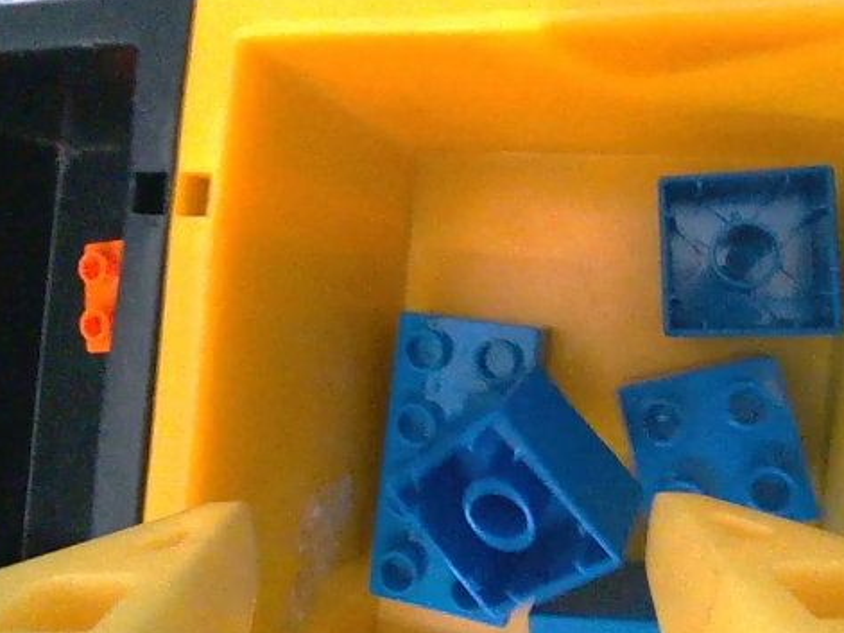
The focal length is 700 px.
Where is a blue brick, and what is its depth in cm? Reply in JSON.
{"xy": [751, 248], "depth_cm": 13.5}
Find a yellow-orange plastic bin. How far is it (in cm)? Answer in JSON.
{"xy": [429, 140], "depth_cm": 16.5}
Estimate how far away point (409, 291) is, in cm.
17.9
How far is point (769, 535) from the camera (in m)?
0.08
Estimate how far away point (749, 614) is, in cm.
6.4
